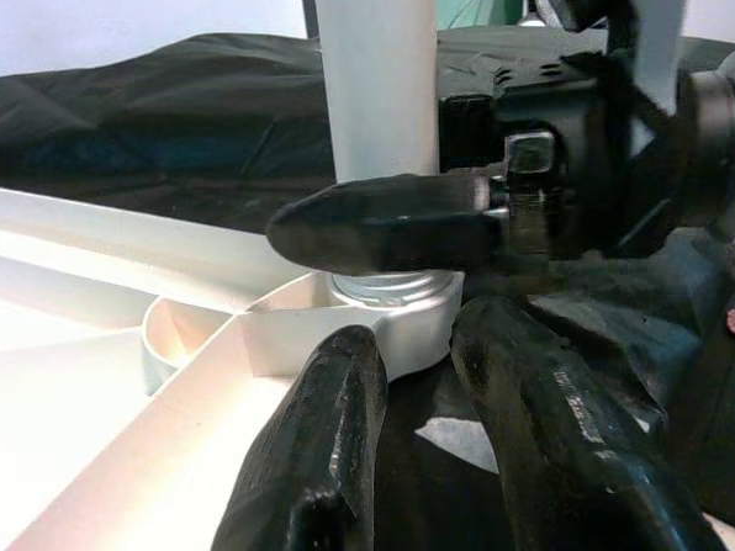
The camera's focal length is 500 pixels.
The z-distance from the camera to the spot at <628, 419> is 63mm.
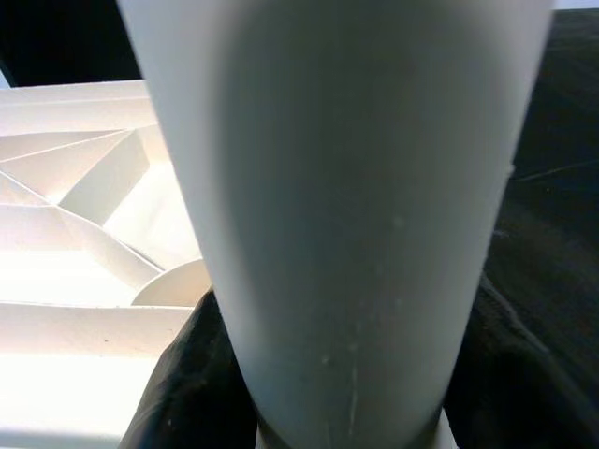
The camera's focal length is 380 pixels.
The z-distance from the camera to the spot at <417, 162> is 45mm.
